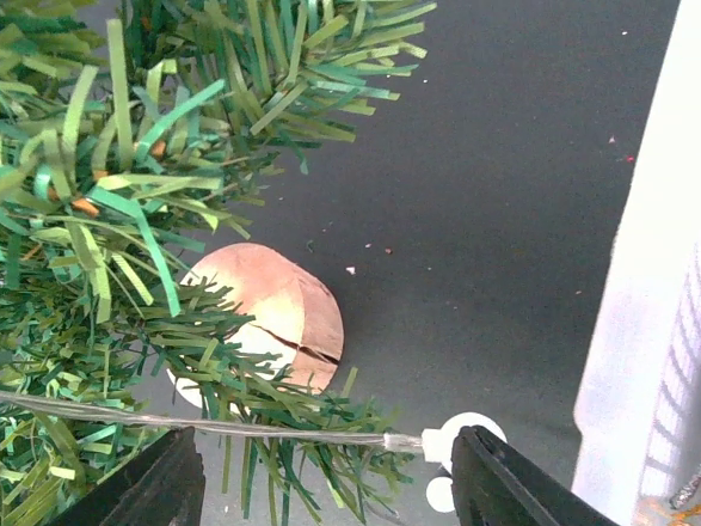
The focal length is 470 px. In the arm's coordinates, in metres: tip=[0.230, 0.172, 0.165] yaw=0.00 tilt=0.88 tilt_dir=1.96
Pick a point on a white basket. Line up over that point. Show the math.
White basket: at (638, 403)
Going straight down, the gripper lands at: (367, 451)
Error right in the image ≈ 0.063 m
Error up in the image ≈ 0.011 m
Image right, in the arm's axes = (cos(yaw), sin(yaw)) = (cos(0.00), sin(0.00)) = (1.000, 0.000)
Image up, in the arm's axes = (-sin(yaw), cos(yaw)) = (0.000, 1.000)
Move = error right × image right + error up × image up = 0.063 × (1.000, 0.000) + 0.011 × (0.000, 1.000) = (0.063, 0.011) m
Goal = tip + move = (0.230, 0.172) + (0.063, 0.011) = (0.293, 0.183) m
Distance to move = √(0.063² + 0.011²) = 0.064 m
Lined up already (within 0.02 m)? 0.064 ≥ 0.02, so no
